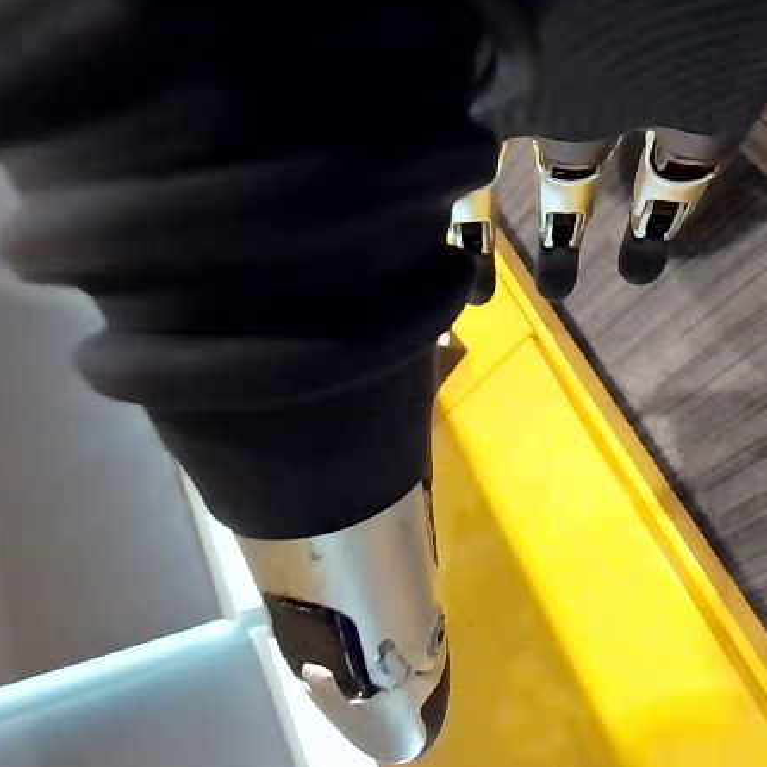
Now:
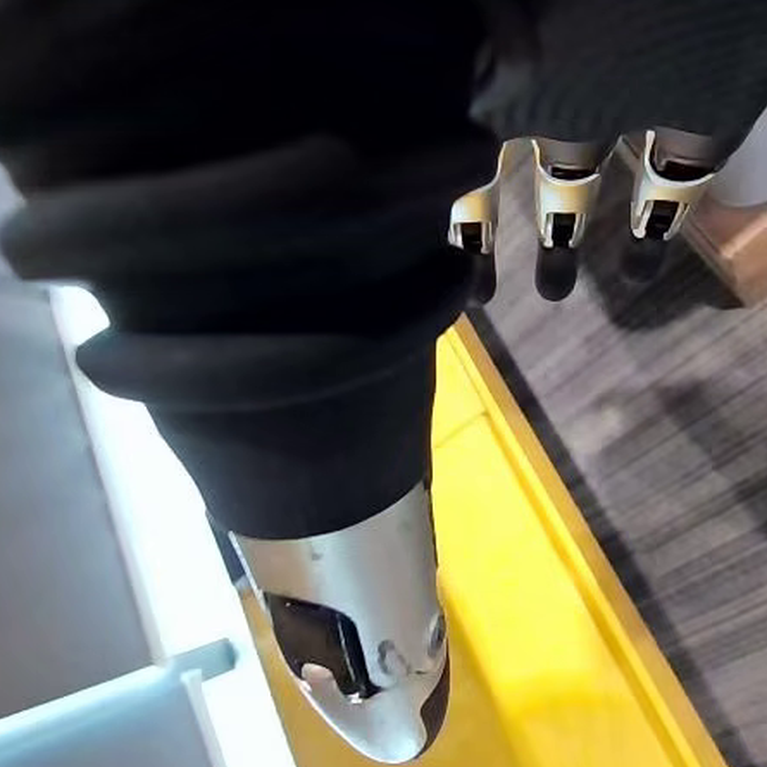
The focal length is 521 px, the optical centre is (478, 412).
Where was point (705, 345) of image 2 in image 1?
out of view
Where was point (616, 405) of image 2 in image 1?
[671, 338]
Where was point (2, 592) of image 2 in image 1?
[81, 546]
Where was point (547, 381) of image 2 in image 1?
[596, 322]
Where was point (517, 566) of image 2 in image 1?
[570, 486]
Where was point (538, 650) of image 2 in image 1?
[594, 571]
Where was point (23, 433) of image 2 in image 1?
[97, 402]
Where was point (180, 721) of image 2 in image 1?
[246, 673]
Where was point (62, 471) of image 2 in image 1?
[134, 437]
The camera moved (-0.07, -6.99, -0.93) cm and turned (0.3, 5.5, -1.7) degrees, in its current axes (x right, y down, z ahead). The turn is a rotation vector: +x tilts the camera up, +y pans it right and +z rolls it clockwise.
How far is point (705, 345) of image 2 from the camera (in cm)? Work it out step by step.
Match in image 1: out of view, so can't triangulate
Depth by eye ~ 59.3 cm
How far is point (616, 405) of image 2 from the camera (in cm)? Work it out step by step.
Match in image 1: (671, 338)
Lens distortion: small
Without the rotation = (671, 338) rotated by (-0.3, -5.5, 1.7) degrees = (618, 348)
Disparity in y = 348 - 405 = -57 px
Pixels from centre = 348 - 412 = -64 px
Depth = (focal length * move down - pixels from centre * move ahead) / disparity = (521 * (-6.99) - (-64) * (-0.93)) / (-57) = (-3641.79 - 59.52) / (-57) = -3701.31 / (-57) = 64.9 cm
